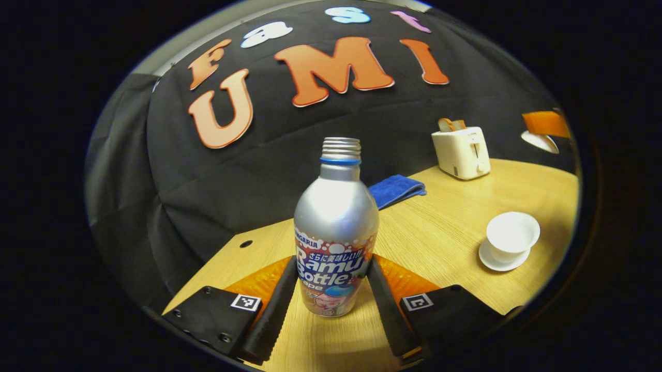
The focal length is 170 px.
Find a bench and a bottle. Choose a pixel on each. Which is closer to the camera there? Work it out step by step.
Bench: at (455, 206), depth ≈ 28.0 cm
Bottle: at (335, 232), depth ≈ 9.0 cm
Comparison: 9.0 < 28.0
Answer: bottle
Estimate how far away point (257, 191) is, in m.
0.527
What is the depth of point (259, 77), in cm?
38.2
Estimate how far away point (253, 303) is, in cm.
6.1
